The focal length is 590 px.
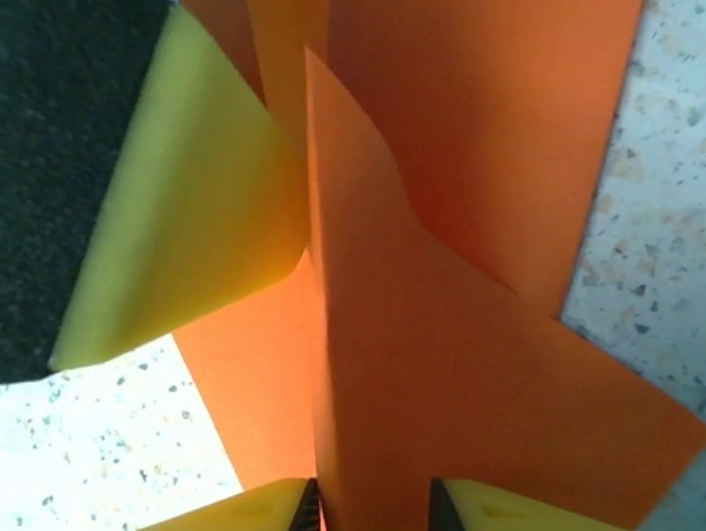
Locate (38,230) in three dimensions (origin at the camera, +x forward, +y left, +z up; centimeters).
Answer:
(5.2, 2.8, 0.3)

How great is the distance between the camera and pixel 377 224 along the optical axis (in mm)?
94

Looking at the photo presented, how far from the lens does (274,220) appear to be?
3.01 inches

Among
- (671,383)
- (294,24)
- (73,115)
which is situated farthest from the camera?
(294,24)

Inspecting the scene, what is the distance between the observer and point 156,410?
133 millimetres

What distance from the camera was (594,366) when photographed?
8.9cm

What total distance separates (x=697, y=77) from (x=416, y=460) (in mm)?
73

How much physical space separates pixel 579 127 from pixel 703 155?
0.018m

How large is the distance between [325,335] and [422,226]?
0.082 ft

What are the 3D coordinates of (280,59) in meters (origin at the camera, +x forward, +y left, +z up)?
(0.117, 0.014, 0.040)

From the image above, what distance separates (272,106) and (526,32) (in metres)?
0.050

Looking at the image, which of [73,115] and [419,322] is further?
[419,322]

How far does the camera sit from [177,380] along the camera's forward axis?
0.131 meters

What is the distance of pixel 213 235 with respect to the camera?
0.066 meters

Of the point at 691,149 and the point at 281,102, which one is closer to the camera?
the point at 691,149

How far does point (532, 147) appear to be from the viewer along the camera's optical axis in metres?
0.096

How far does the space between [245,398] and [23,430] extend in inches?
2.96

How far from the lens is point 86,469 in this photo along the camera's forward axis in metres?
0.144

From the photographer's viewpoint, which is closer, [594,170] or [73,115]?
[73,115]

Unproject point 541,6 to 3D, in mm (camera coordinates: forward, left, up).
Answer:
(96, -31, 42)

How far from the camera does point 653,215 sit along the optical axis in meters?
0.088

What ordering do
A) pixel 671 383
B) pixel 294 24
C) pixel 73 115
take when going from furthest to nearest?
pixel 294 24 > pixel 671 383 > pixel 73 115

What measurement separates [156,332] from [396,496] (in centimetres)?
5.4
